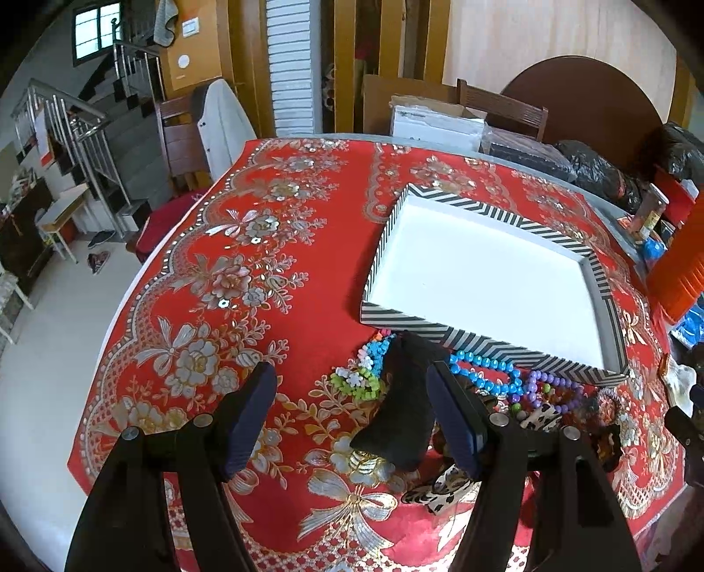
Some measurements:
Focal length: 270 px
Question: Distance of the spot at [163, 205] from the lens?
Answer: 39.8 in

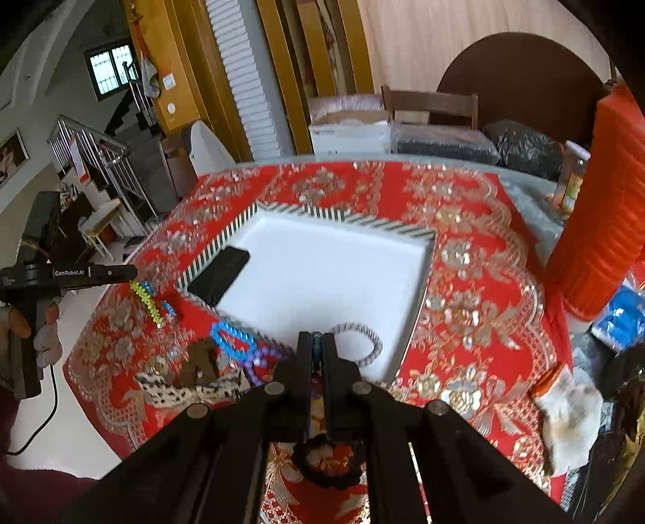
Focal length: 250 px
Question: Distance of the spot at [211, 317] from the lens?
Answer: 13.2 in

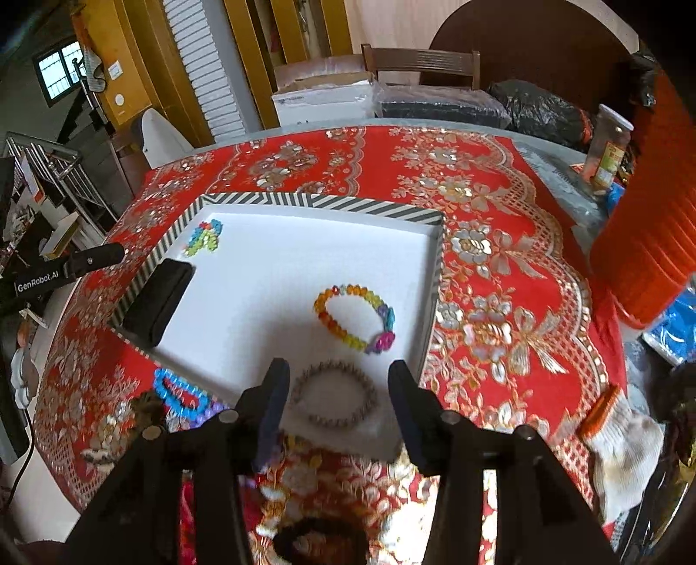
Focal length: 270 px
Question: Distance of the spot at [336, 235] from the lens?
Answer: 11.4 in

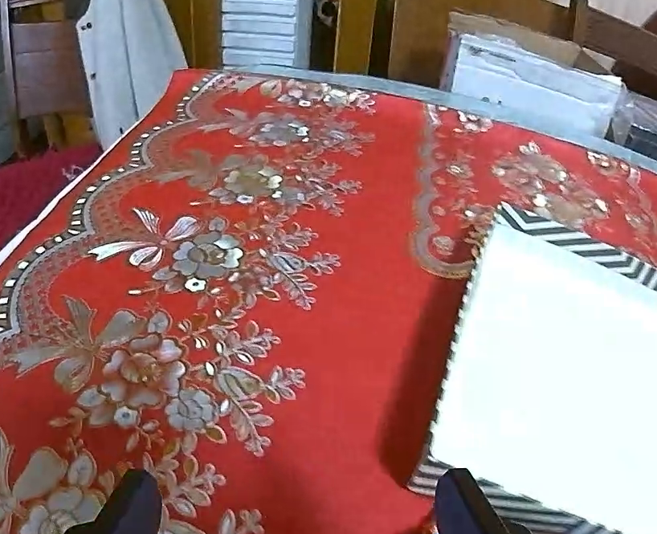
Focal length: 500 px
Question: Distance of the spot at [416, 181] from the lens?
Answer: 17.4 in

